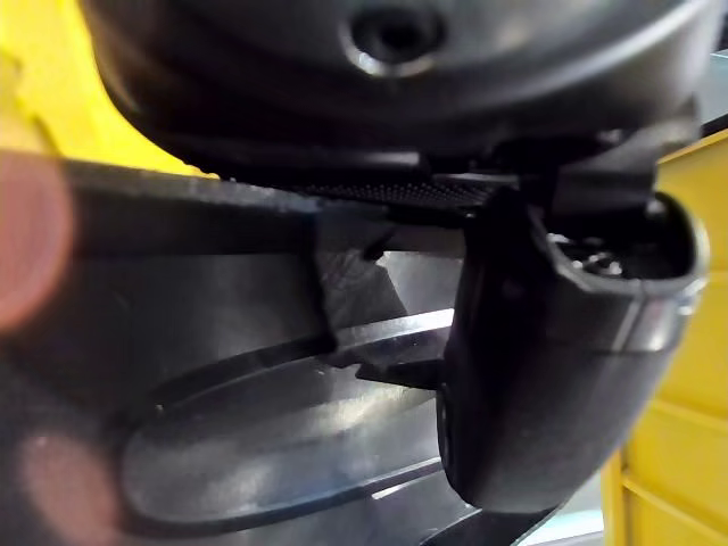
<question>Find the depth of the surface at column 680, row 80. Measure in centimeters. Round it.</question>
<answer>Approx. 5cm.</answer>
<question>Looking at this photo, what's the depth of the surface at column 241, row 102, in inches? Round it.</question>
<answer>Approx. 3in.</answer>
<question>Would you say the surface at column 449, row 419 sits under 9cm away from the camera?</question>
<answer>No.</answer>
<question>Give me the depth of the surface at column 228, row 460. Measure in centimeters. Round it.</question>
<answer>Approx. 19cm.</answer>
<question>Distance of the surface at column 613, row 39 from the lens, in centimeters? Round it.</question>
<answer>Approx. 4cm.</answer>
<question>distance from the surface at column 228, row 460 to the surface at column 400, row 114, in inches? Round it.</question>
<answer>Approx. 8in.</answer>
